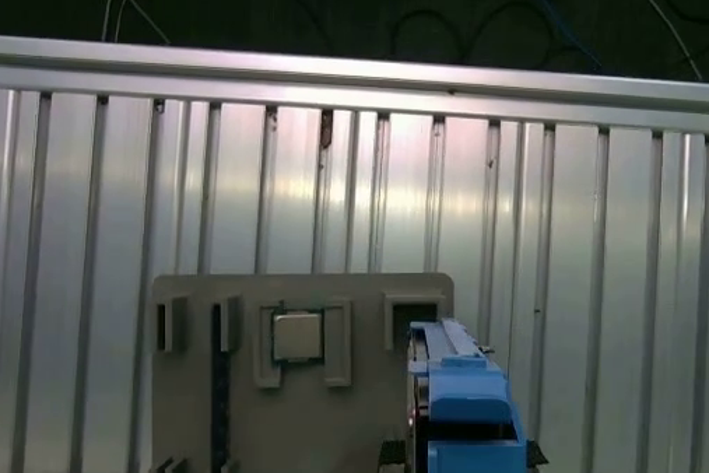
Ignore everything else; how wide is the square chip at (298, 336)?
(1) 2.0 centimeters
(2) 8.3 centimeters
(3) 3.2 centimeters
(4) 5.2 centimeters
(3)
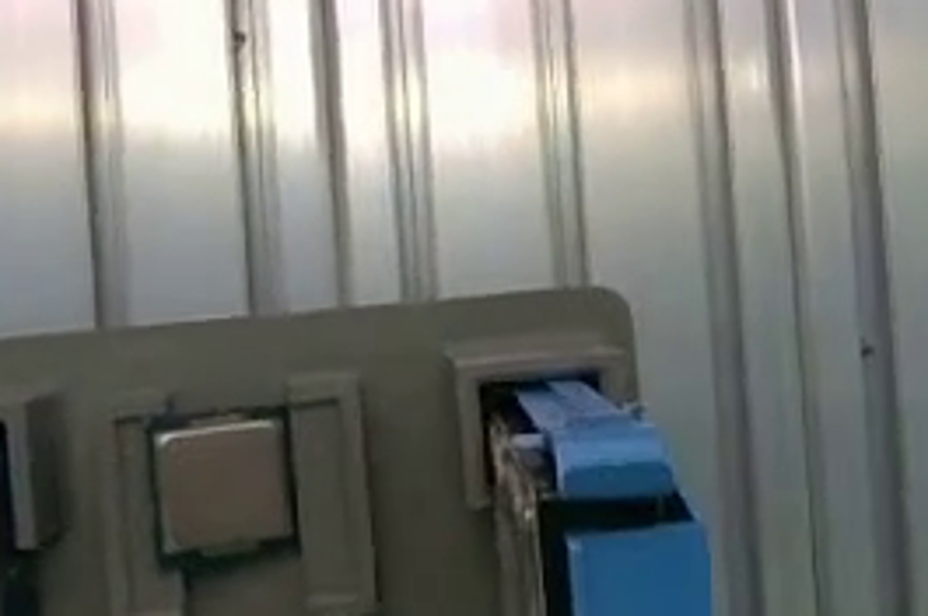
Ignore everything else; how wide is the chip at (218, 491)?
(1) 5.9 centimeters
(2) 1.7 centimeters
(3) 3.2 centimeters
(3)
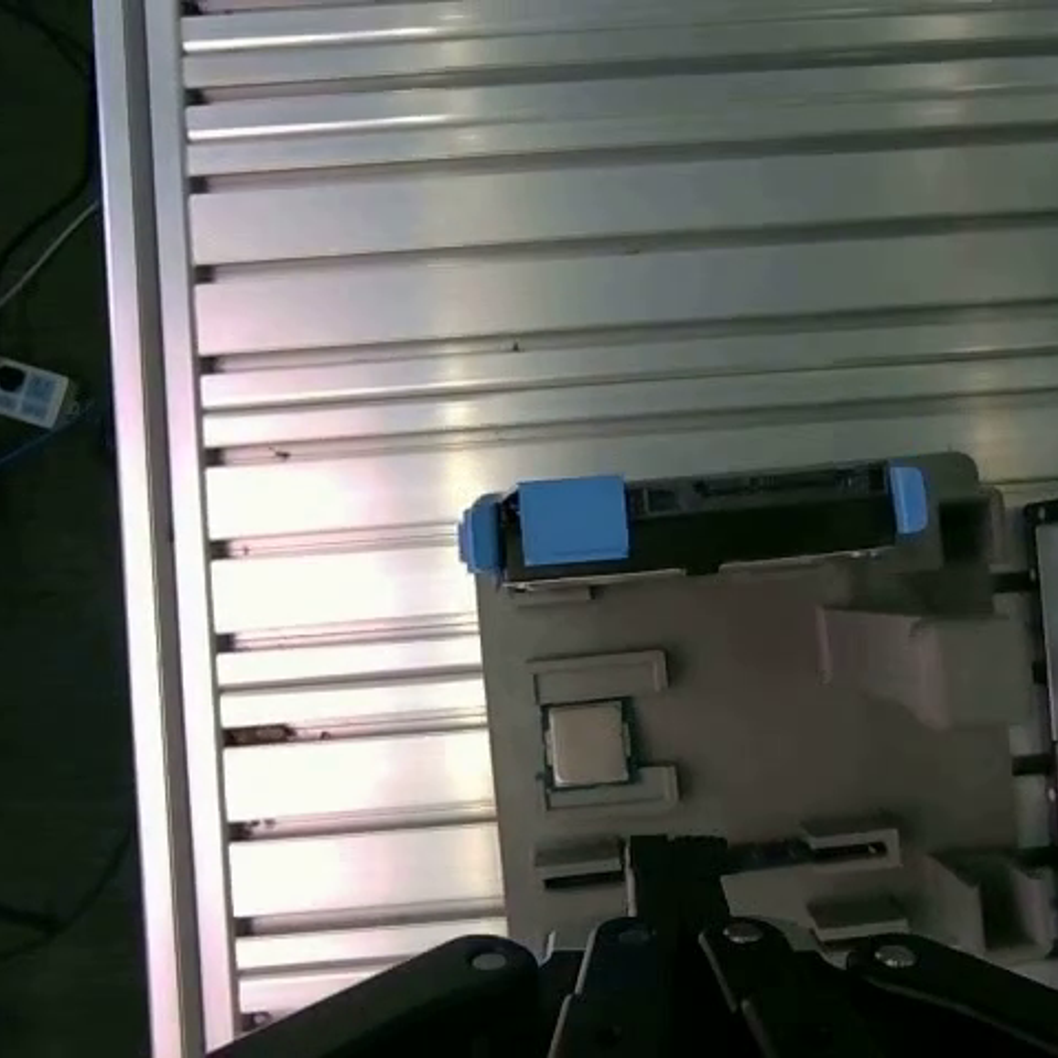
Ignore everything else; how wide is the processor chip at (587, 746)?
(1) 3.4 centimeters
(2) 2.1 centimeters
(1)
